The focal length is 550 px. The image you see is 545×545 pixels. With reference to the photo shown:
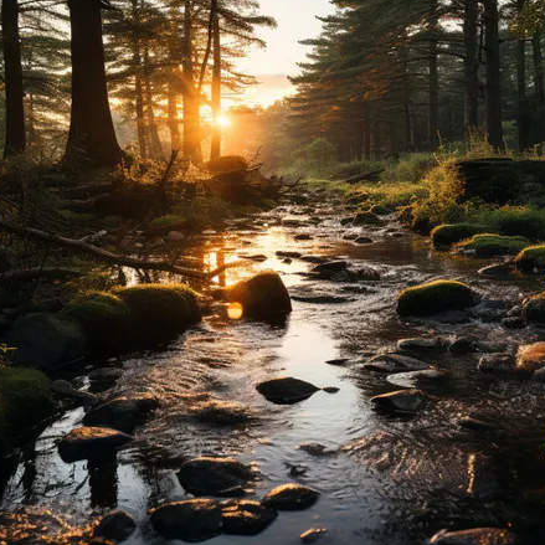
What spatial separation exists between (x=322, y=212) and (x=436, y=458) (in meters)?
14.6

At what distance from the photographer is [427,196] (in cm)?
1505

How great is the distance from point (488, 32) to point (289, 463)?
18.0 meters

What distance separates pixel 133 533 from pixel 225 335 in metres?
2.87

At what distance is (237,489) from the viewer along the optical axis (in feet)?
8.81

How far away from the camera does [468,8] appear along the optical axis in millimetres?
19434

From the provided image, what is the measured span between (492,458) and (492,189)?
34.5 ft

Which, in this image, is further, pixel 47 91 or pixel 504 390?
pixel 47 91

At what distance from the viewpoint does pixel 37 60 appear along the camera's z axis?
3542cm

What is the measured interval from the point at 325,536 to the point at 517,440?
135 centimetres

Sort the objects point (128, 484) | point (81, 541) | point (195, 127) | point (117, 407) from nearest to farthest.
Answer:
1. point (81, 541)
2. point (128, 484)
3. point (117, 407)
4. point (195, 127)

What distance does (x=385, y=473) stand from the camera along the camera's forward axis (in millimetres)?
2812

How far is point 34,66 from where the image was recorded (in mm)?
36188

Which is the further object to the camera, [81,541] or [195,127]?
[195,127]

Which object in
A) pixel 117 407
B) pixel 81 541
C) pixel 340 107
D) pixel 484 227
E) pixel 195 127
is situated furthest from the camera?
pixel 340 107

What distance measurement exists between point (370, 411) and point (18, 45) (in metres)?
14.2

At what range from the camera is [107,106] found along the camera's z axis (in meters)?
11.5

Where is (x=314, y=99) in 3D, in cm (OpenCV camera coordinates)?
(384, -1570, 4939)

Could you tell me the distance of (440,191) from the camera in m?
13.0

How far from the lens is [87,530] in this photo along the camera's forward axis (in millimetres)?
2414

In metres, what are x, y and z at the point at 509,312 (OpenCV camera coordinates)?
(2.38, 0.40, 5.52)

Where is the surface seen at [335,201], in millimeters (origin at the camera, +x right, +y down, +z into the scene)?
(2556, -2865, 22054)

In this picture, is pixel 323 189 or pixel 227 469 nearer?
pixel 227 469
